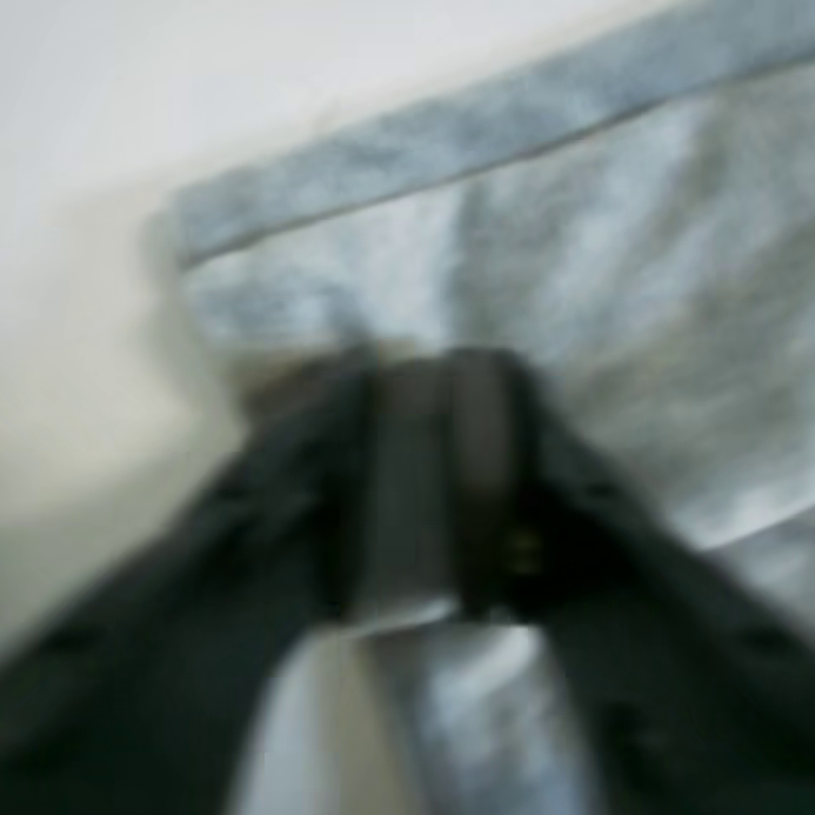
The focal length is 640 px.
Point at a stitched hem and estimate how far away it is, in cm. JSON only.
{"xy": [546, 106], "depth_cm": 11.9}
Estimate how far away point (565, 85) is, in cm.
11.7
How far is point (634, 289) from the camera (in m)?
0.119
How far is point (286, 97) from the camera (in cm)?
12.4
